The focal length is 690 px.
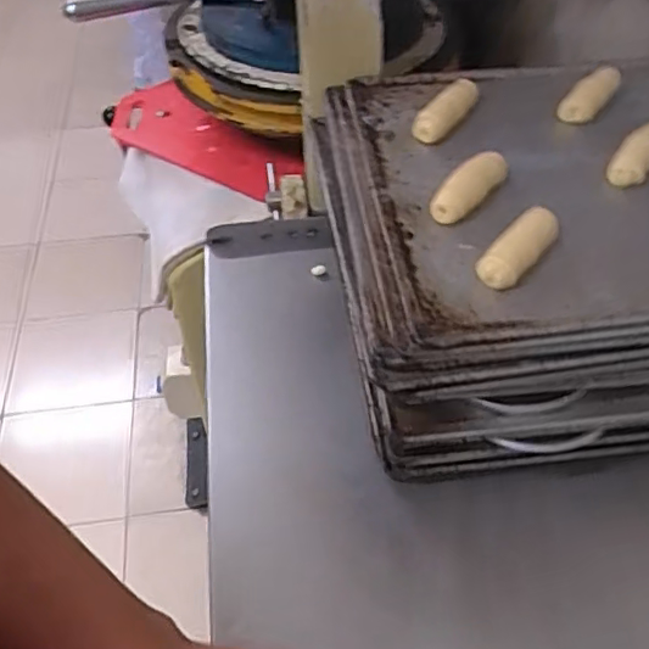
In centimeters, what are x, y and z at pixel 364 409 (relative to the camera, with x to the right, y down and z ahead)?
(3.6, 7.6, 61.0)

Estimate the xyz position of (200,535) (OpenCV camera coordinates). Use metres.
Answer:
(-0.259, 0.440, 1.440)

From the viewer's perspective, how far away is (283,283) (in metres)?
0.755

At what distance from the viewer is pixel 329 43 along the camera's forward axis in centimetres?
72.7

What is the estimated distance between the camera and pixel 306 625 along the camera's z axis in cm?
50.6

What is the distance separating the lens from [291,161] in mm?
934

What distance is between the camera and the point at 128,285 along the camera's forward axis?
188.2cm

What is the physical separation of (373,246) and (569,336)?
15.8cm

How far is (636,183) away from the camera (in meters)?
0.567

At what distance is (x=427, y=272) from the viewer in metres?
0.500

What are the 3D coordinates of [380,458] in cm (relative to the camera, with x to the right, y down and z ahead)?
(4.8, 11.4, 58.3)

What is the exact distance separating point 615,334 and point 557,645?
22.9 centimetres

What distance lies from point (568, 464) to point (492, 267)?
210 mm

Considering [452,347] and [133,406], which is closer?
[452,347]

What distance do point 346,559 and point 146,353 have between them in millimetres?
1332

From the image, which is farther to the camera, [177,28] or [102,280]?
[102,280]

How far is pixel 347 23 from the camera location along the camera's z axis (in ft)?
2.296

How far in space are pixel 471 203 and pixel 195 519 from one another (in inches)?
43.74

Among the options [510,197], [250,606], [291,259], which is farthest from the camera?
[291,259]

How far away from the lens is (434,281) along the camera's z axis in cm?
49.4

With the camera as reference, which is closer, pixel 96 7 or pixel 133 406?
pixel 96 7

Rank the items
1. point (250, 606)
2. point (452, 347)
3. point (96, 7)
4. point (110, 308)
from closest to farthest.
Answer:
point (452, 347) → point (250, 606) → point (96, 7) → point (110, 308)

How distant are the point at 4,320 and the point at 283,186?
4.501 ft
